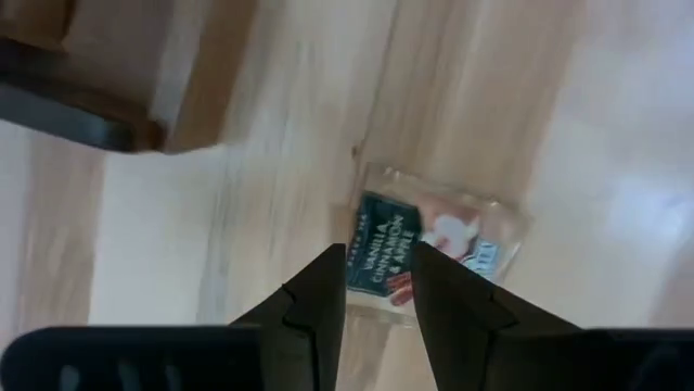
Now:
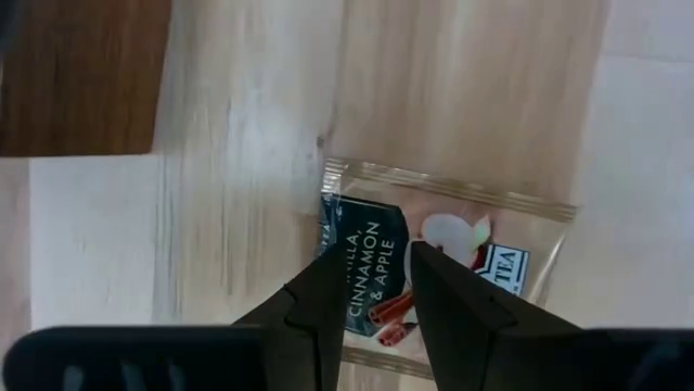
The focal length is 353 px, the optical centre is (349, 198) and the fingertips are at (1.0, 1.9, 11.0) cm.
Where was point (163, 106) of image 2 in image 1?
[232, 106]
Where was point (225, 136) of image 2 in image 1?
[281, 139]
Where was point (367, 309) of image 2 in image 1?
[386, 279]
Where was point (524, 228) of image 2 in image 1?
[500, 229]
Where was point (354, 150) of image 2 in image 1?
[380, 158]
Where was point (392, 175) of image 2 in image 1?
[414, 183]
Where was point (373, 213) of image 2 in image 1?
[399, 210]
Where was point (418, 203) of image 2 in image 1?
[431, 206]
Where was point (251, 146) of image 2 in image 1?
[301, 148]
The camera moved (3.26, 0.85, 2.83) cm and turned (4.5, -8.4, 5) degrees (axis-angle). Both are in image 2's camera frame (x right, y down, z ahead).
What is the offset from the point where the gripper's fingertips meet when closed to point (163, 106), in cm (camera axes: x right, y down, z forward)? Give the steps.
Match in image 1: (232, 106)
Lens distortion: small
Without the rotation = (232, 106) rotated by (-4.5, 8.4, -5) degrees = (283, 146)
Shift in x = 283 - 163 = 120 px
Pixels from centre = 283 - 349 = -66 px
Depth = (focal length × move right - pixels from centre × move ahead) / shift = (353 × 3.26 - (-66) × 2.83) / 120 = (1150.78 - (-186.78)) / 120 = 1337.56 / 120 = 11.1 cm
Right of the camera = (x - centre x) × depth / focal length = (163 - 349) × 11.1 / 353 = -5.8 cm
Down from the camera = (y - centre y) × depth / focal length = (106 - 198) × 11.1 / 353 = -2.9 cm
From the fingertips = (right, down, depth) - fingertips = (-5.8, -2.9, 11.1) - (1.0, 1.9, 11.0) = (-6.8, -4.8, 0.1) cm
Between the fingers? no
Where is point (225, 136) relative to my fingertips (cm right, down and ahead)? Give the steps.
Match in image 1: (281, 139)
Lens distortion: small
Without the rotation = (281, 139) rotated by (-4.5, 8.4, -5) degrees = (330, 172)
Shift in x = 330 - 225 = 105 px
Pixels from centre = 330 - 349 = -19 px
Depth = (focal length × move right - pixels from centre × move ahead) / shift = (353 × 3.26 - (-19) × 2.83) / 105 = (1150.78 - (-53.77)) / 105 = 1204.55 / 105 = 11.5 cm
Right of the camera = (x - centre x) × depth / focal length = (225 - 349) × 11.5 / 353 = -4.0 cm
Down from the camera = (y - centre y) × depth / focal length = (136 - 198) × 11.5 / 353 = -2.0 cm
From the fingertips = (right, down, depth) - fingertips = (-4.0, -2.0, 11.5) - (1.0, 1.9, 11.0) = (-5.0, -3.9, 0.5) cm
Between the fingers? no
